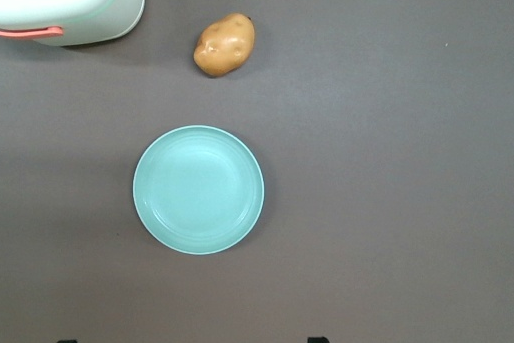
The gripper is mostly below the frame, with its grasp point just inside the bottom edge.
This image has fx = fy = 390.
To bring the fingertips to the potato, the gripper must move 1.2 cm right, 21.4 cm up and 38.8 cm forward.
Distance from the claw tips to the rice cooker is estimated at 40.1 cm.
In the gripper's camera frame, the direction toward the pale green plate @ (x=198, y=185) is up.
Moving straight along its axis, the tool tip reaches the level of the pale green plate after 44.8 cm.
